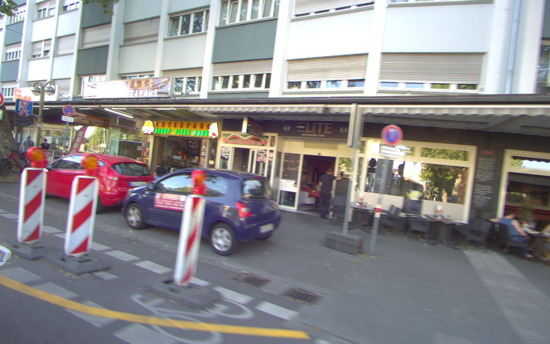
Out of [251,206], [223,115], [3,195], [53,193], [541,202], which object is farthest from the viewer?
[541,202]

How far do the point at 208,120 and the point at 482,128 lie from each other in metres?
10.3

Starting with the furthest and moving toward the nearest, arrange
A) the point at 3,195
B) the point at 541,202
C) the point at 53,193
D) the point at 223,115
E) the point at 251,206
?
the point at 541,202
the point at 223,115
the point at 3,195
the point at 53,193
the point at 251,206

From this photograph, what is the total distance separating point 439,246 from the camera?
810 cm

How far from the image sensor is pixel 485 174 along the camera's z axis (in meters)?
8.67

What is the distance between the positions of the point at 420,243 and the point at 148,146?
1307cm

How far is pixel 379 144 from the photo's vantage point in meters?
9.51

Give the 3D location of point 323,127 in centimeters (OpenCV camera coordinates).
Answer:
(174, -184, 1032)

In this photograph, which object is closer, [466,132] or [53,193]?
[53,193]

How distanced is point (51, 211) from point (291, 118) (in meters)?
7.69

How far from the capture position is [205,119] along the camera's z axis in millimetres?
12886

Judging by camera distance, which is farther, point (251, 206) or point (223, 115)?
point (223, 115)

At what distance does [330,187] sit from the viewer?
9917 mm

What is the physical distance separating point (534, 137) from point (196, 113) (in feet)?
38.9

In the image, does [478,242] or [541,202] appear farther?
[541,202]

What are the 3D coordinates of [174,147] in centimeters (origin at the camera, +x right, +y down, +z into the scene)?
(-715, -217, 1983)

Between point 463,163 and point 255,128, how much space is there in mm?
7038

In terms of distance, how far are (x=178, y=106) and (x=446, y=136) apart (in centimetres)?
941

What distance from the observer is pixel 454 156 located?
9238mm

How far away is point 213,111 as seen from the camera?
9905mm

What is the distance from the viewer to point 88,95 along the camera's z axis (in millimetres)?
13729

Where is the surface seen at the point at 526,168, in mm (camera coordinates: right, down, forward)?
(7593, -326, 8560)

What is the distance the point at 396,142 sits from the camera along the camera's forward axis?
5.99m
